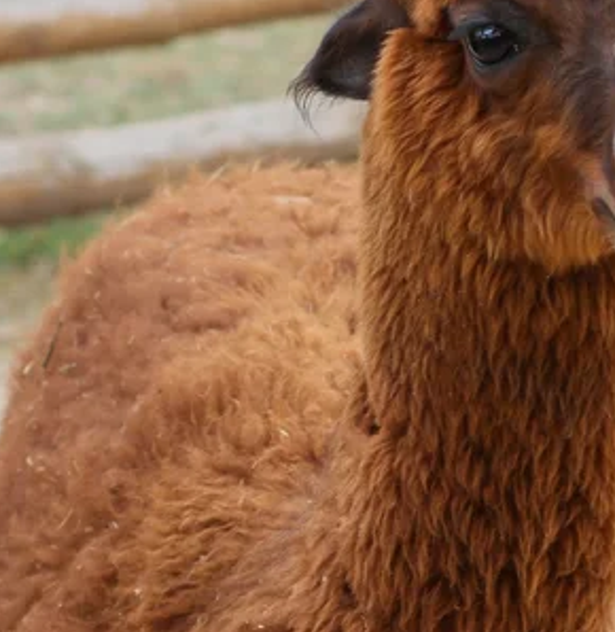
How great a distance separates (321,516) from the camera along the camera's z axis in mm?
2391

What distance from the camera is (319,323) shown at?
9.95ft

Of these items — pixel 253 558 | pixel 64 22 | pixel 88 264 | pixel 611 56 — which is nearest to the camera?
pixel 611 56

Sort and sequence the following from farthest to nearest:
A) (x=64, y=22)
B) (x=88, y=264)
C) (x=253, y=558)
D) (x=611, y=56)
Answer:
(x=64, y=22), (x=88, y=264), (x=253, y=558), (x=611, y=56)

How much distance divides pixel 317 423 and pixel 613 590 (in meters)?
0.62

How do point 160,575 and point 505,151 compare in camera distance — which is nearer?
point 505,151

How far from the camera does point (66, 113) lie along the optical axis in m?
8.77

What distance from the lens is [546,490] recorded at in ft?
7.21

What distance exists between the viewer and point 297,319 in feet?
9.94

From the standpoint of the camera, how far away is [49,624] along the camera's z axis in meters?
2.79

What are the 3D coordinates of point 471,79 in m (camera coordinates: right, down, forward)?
(0.18, -0.26, 2.22)

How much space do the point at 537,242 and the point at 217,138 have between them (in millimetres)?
5095

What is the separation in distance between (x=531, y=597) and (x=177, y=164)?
4986mm

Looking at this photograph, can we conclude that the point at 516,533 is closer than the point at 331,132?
Yes

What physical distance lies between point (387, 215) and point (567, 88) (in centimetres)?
31

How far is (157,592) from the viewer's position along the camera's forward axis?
2.61m

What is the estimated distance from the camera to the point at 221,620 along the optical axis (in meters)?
2.49

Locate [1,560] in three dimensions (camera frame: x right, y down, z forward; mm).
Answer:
(-474, 379, 3107)

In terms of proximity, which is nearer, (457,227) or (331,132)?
(457,227)

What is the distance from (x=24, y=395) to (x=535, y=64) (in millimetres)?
1498

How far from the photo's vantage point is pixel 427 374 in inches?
89.3

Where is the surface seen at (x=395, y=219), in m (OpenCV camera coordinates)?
(0.10, -0.11, 2.31)

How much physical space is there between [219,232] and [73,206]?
3565mm
